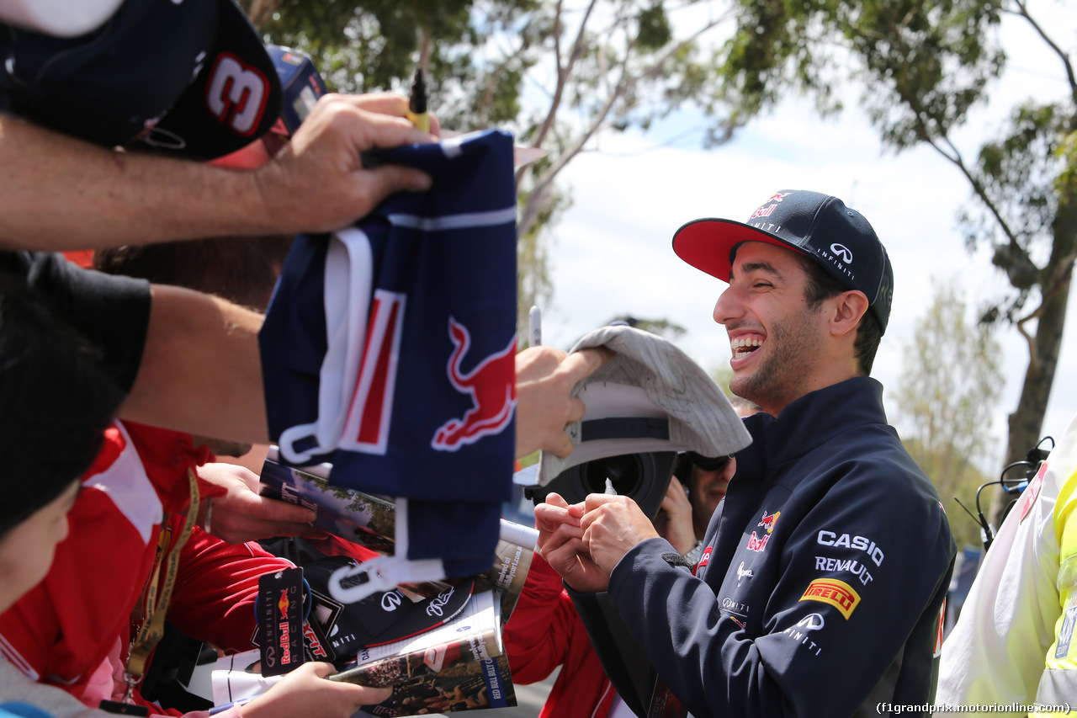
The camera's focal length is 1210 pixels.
[request] how far away is the magazine at (411,668) from the camera in this shot
Tell me briefly.
[reply] Roughly 1.23 meters.
[request] Estimate the actual length of the program booklet at (380,527). Tell me briefly.
[reply] Roughly 0.31 meters at its longest.
[request] What would you say the width of the yellow lanyard at (164,596) is? Tell me briefly.
[reply] About 0.02 meters, judging by the image.
